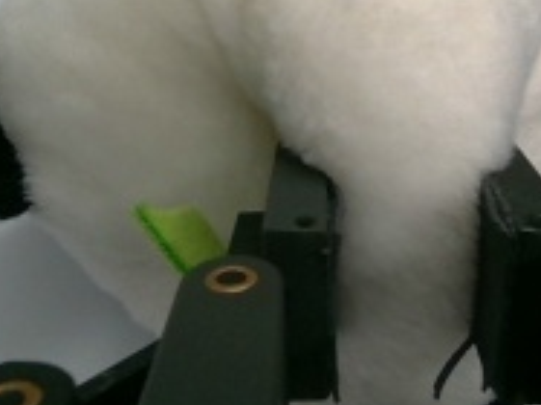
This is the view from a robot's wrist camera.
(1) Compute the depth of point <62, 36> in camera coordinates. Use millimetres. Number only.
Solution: 98
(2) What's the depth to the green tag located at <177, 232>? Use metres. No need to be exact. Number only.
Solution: 0.12
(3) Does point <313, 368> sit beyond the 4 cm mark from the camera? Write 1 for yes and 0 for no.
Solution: 1
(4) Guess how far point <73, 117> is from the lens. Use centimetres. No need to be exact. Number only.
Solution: 11
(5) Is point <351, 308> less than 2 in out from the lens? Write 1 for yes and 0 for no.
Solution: 0
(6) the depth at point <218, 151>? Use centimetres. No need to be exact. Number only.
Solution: 10
